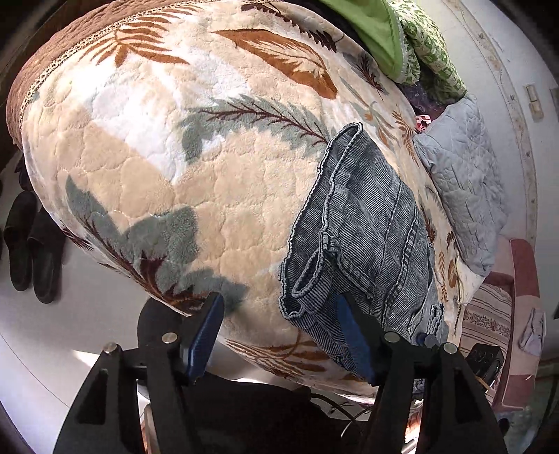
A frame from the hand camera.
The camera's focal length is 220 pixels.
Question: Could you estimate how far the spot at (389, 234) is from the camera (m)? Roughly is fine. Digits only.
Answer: 0.16

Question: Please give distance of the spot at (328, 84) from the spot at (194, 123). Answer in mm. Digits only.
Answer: 201

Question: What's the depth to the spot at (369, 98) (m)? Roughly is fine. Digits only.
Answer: 0.31

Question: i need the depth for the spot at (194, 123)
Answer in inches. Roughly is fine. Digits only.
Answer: 4

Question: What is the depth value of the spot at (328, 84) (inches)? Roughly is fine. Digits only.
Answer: 9

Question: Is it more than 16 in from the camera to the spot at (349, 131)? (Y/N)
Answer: N

